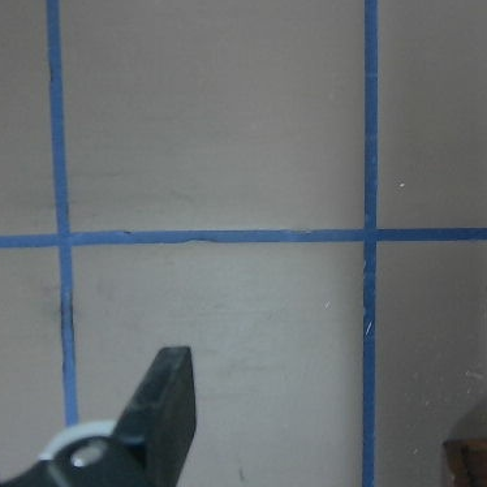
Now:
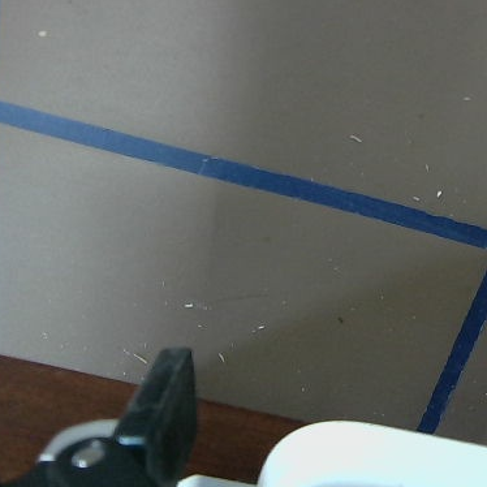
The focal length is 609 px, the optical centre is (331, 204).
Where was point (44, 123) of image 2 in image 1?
[406, 234]
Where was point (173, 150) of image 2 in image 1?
[480, 229]
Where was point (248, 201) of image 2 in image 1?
out of view
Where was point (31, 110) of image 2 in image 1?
[398, 228]
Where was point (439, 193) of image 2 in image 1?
out of view
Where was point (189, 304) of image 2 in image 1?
out of view
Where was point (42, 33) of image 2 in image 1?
[401, 185]
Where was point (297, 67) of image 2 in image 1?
out of view
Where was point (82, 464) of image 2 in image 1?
on the gripper
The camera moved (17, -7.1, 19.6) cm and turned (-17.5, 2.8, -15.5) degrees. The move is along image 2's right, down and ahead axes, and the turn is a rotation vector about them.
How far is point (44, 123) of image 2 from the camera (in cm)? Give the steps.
In image 1: (406, 234)
Lens distortion: small
Corrected for the turn = (406, 234) rotated by (17.5, -2.8, 15.5) degrees = (392, 63)
Disparity in x = 392 − 44 = 348 px
Pixels from centre = 392 − 331 = 61 px
Depth = (focal length × move right − pixels from centre × move ahead) / disparity = (609 × 17 − 61 × 19.6) / 348 = (10353 − 1195.6) / 348 = 9157.4 / 348 = 26.3 cm
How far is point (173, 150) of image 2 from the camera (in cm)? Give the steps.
In image 1: (480, 229)
Lens distortion: small
Corrected for the turn = (480, 229) rotated by (17.5, -2.8, 15.5) degrees = (465, 79)
Disparity in x = 465 − 173 = 292 px
Pixels from centre = 465 − 331 = 134 px
Depth = (focal length × move right − pixels from centre × move ahead) / disparity = (609 × 17 − 134 × 19.6) / 292 = (10353 − 2626.4) / 292 = 7726.6 / 292 = 26.5 cm
